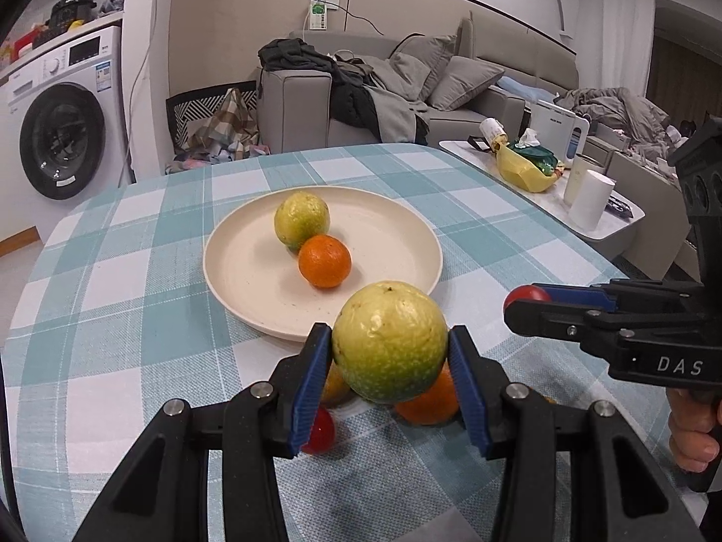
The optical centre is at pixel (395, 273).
### Using a camera-centered coordinate system with x right, y down, z forward, where is the large yellow-green guava, in cm?
[0.1, 3.0, 10.0]

